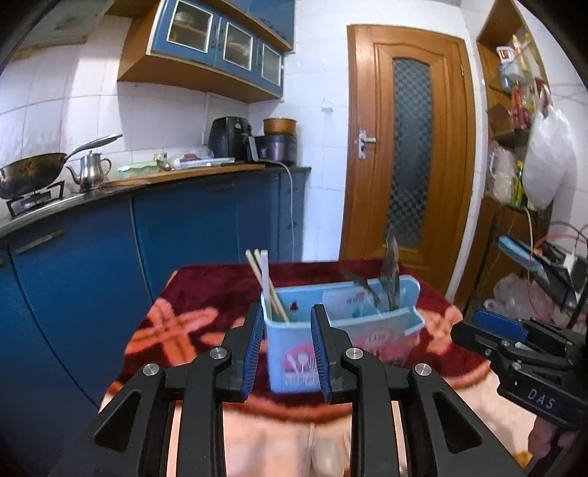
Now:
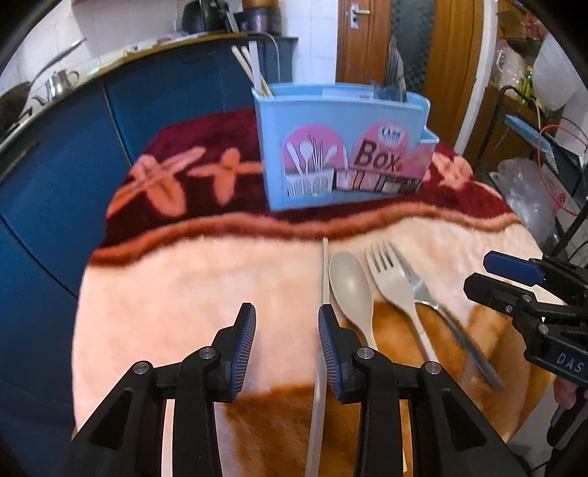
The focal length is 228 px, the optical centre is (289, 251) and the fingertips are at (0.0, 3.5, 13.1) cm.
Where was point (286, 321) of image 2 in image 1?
out of view
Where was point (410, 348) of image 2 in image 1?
out of view
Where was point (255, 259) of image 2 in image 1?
[255, 434]
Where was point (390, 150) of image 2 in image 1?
[376, 348]
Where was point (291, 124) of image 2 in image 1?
[291, 343]
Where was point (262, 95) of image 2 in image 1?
[269, 315]
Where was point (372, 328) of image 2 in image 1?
out of view
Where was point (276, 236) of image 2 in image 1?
[273, 418]
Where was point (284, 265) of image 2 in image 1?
[278, 442]
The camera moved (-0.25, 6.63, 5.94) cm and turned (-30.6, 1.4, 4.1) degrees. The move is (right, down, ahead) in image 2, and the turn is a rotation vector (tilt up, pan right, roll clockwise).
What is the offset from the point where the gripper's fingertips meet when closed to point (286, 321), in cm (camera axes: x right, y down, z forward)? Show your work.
In image 1: out of view, so can't triangulate
Depth by eye ≈ 14.7 cm
Right of the camera ≈ -0.2 cm
Down from the camera ≈ 4.7 cm
Offset = (right, down, depth) - fingertips = (-0.2, 4.7, 14.7) - (0.0, 3.5, 13.1) = (-0.2, 1.2, 1.6) cm
Between the fingers? maybe
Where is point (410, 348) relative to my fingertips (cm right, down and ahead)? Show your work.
In image 1: out of view, so can't triangulate
Depth by eye ≈ 13.0 cm
Right of the camera ≈ 8.3 cm
Down from the camera ≈ 6.7 cm
Offset = (right, down, depth) - fingertips = (8.3, 6.7, 13.0) - (0.0, 3.5, 13.1) = (8.3, 3.2, -0.1) cm
Between the fingers? no
